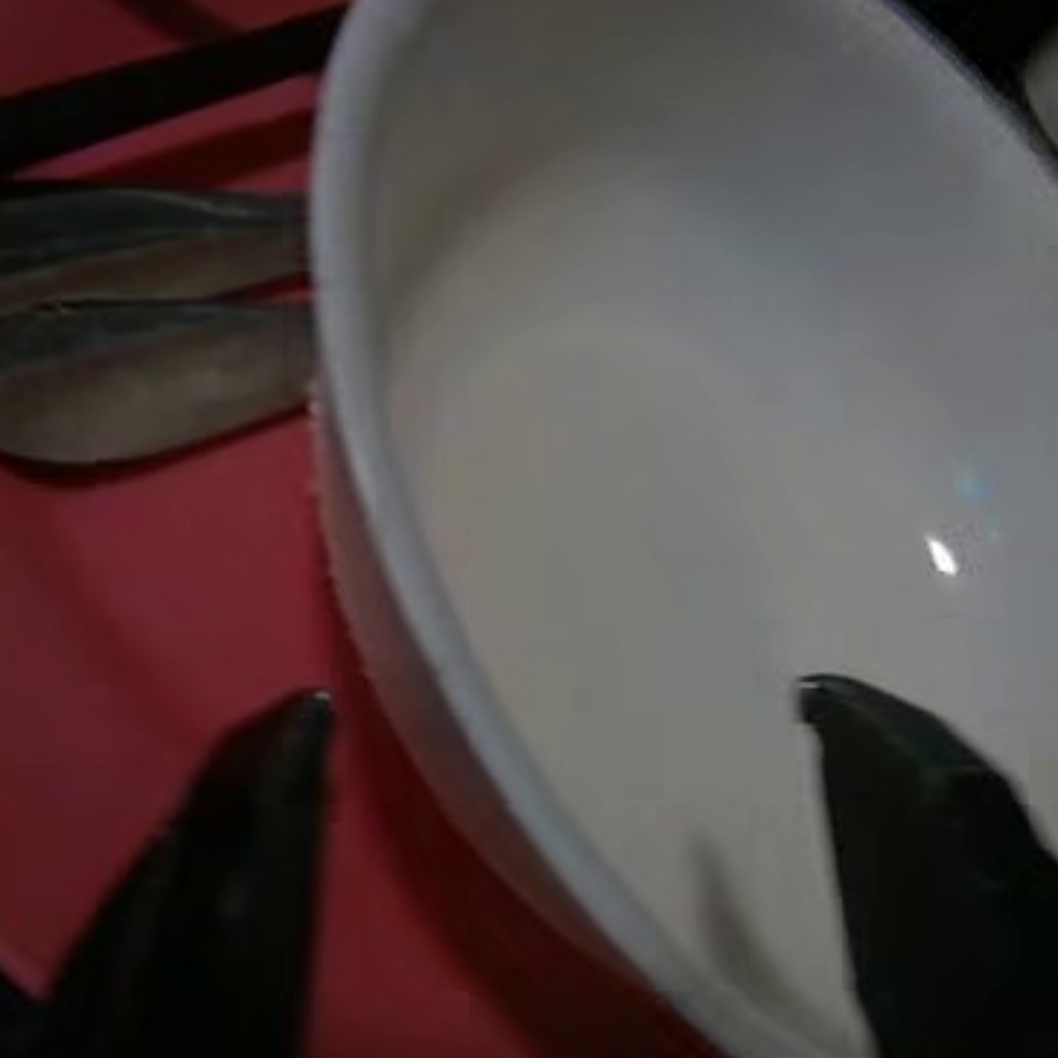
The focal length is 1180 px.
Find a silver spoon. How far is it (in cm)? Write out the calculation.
Pixel: (91, 383)
Edge pixels: (120, 303), (132, 460)
Size in the image = sqrt((132 - 120)^2 + (460 - 303)^2) = 157 px
Actual size: about 1.9 cm
Distance = focal length * actual size / size in the image = 1180 * 1.9 / 157 = 14.3 cm
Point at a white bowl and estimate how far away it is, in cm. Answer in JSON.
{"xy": [744, 374], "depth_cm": 19.0}
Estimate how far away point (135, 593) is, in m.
0.14
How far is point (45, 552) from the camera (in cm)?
13.2
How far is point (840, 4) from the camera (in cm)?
16.6
